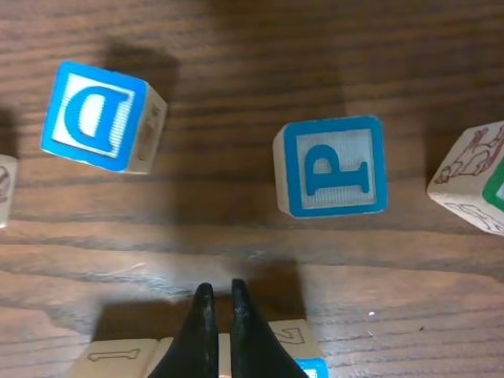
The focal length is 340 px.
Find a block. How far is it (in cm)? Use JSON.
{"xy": [107, 109], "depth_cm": 10.8}
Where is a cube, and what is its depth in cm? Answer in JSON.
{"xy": [327, 150], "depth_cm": 10.4}
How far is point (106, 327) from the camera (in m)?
0.140
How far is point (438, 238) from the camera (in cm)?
13.1
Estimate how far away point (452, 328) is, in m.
0.131
